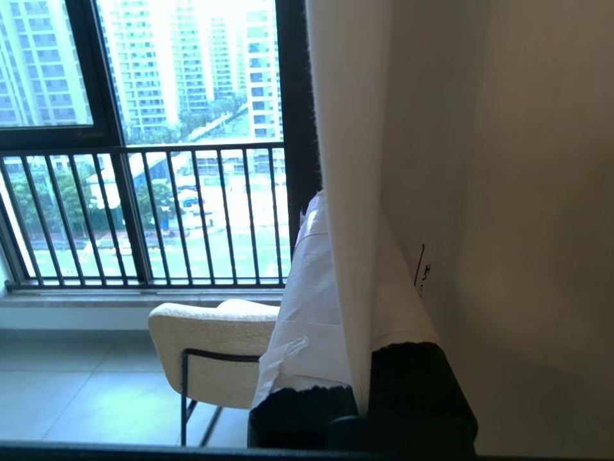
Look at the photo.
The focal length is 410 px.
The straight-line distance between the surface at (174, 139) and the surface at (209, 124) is 0.19 metres.
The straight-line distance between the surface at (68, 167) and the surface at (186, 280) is 0.82 metres.
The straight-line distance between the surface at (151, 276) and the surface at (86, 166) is 0.65 metres.
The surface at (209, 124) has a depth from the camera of 1.94 metres.
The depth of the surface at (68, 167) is 2.04 metres.
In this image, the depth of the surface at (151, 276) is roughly 2.25 metres.
